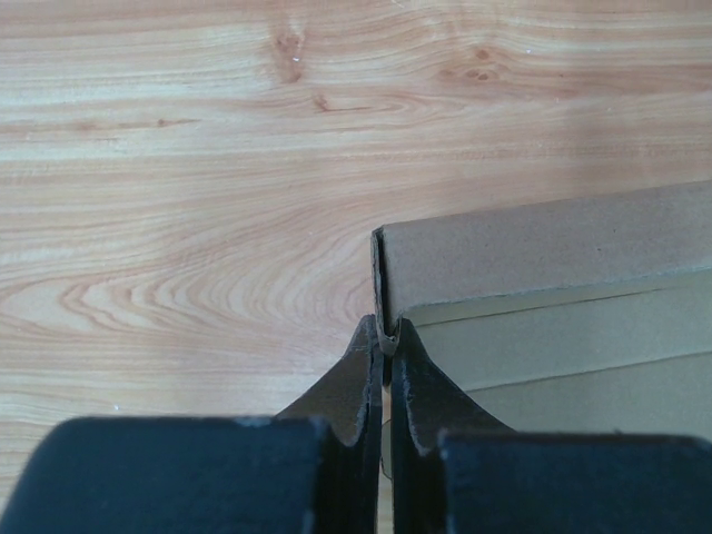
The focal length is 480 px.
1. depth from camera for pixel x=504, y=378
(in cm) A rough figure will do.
18
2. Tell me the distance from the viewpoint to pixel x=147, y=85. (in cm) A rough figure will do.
24
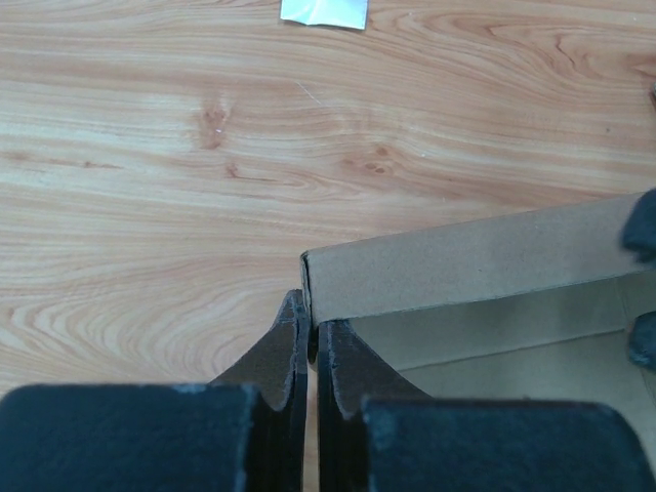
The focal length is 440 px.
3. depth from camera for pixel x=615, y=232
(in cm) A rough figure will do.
12
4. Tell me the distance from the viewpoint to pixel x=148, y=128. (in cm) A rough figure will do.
24
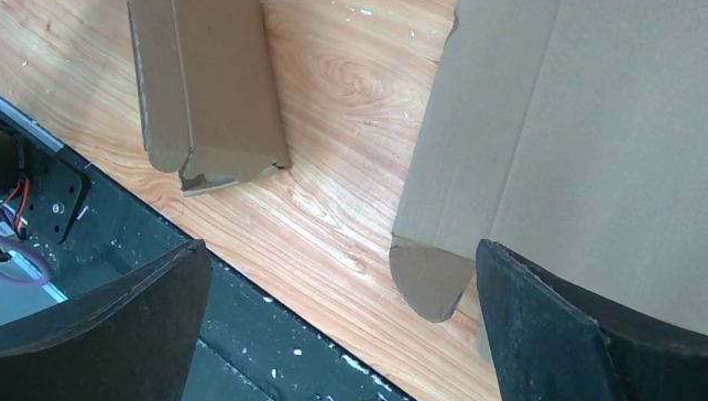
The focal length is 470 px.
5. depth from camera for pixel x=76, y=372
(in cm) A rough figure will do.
8
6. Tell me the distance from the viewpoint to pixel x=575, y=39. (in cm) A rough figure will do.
28
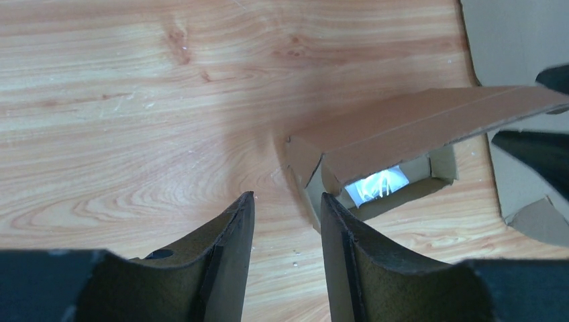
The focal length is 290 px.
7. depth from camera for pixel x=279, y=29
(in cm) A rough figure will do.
23
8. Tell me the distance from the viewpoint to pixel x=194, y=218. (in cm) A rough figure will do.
24
